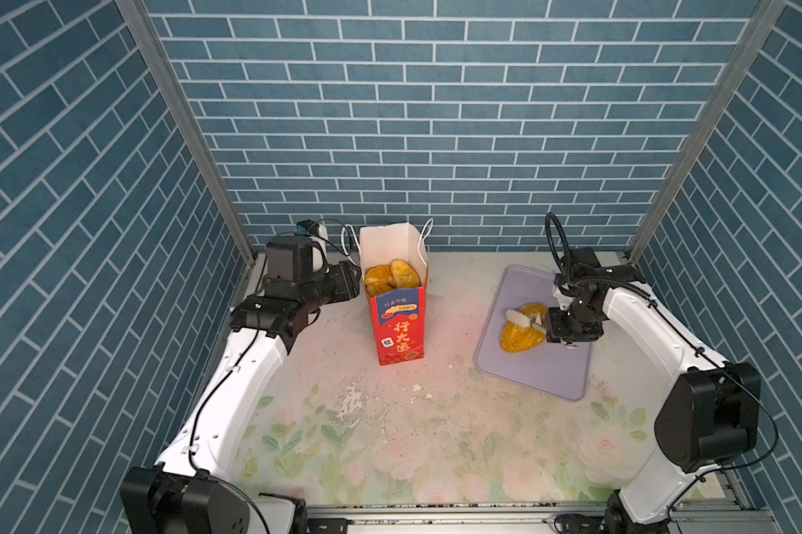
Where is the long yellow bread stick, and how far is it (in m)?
(402, 275), 0.987 m
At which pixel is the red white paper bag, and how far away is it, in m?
(392, 259), 1.021 m
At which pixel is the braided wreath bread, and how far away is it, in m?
(376, 283), 0.971 m
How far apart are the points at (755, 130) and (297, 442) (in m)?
1.158
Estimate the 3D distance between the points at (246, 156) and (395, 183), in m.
0.387
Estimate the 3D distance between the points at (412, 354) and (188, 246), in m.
0.602
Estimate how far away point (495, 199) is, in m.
1.134
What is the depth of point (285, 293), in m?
0.581
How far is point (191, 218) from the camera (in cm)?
98.4
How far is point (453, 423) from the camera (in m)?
0.903
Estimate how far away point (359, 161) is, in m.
1.046
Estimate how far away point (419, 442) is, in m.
0.880
